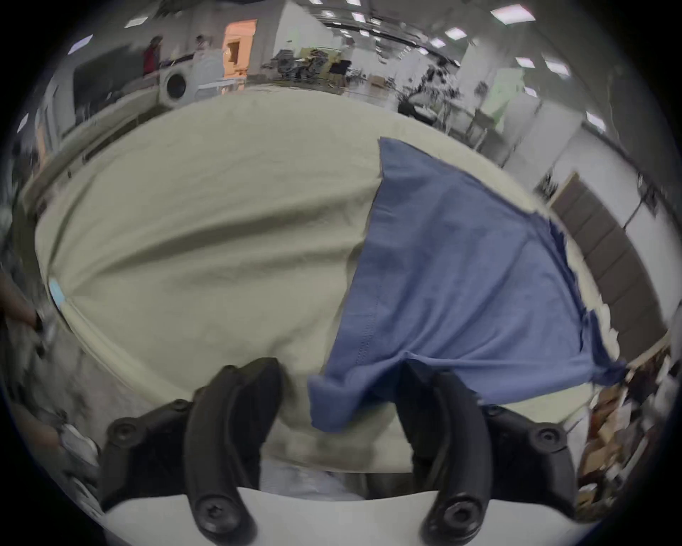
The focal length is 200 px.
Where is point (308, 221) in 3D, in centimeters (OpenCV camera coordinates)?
(-2.7, -4.4, 16.3)

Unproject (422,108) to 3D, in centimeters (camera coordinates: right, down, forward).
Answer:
(150.1, -303.8, 270.2)

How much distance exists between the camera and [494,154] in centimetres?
257.8

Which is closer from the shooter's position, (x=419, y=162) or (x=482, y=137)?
(x=419, y=162)

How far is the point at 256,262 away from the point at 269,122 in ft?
1.096

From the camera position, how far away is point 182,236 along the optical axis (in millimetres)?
123

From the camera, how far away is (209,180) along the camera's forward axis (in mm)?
166

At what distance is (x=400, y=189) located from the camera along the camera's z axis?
226mm

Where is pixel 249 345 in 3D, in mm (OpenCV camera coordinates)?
(-52, 40, 102)

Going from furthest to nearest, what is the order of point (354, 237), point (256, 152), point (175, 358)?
point (256, 152), point (354, 237), point (175, 358)

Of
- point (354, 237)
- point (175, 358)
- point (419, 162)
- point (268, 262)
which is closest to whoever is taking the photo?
point (175, 358)

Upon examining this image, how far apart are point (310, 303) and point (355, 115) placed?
1.846 feet

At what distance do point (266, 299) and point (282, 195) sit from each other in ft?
0.329

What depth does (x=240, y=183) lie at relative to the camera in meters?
0.171

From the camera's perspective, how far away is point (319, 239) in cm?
15.4

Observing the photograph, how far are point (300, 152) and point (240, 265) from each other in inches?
7.36

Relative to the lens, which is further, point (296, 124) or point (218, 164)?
point (296, 124)

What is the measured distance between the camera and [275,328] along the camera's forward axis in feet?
0.365

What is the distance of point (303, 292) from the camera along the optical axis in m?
0.129

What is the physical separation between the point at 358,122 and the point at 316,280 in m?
0.449

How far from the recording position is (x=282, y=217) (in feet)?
0.516

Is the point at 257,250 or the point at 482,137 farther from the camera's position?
the point at 482,137

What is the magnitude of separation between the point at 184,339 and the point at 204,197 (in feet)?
0.421
